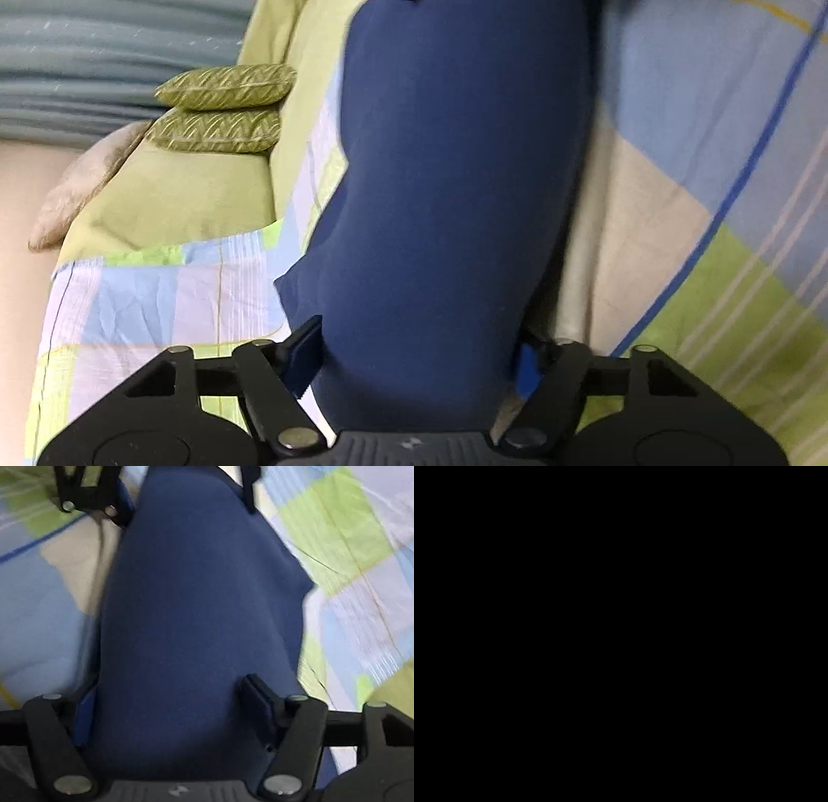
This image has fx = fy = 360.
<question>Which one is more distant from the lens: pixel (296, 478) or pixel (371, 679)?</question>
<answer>Pixel (371, 679)</answer>
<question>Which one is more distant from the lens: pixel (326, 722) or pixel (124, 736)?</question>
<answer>Pixel (124, 736)</answer>
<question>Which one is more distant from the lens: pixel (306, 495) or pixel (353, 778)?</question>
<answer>Pixel (306, 495)</answer>
